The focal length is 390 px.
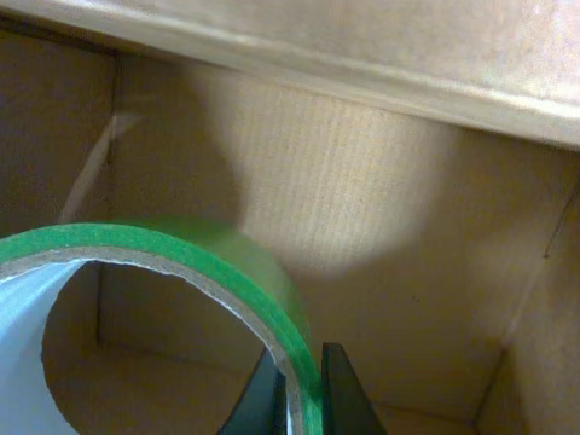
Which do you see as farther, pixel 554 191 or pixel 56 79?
pixel 554 191

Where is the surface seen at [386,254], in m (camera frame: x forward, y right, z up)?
(0.164, 0.041, -0.016)

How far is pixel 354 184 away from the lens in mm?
156

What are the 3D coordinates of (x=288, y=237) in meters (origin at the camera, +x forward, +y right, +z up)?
(0.165, -0.001, -0.008)

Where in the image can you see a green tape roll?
(226, 259)

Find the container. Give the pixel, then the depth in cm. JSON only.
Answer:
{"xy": [406, 195], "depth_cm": 15.5}

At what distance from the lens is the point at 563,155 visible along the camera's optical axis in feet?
0.476

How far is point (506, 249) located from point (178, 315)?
145 mm

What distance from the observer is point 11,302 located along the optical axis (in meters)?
0.093

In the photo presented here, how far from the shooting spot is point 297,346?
7.7cm

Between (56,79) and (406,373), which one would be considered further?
(406,373)

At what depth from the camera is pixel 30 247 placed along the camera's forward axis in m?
0.074

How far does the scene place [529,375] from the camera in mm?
154

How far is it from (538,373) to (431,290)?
51mm

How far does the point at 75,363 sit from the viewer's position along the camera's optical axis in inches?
6.34

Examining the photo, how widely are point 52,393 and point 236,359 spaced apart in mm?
72

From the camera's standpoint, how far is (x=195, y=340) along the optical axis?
18.2 centimetres

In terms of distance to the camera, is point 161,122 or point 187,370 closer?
point 161,122

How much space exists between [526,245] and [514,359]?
0.051 metres
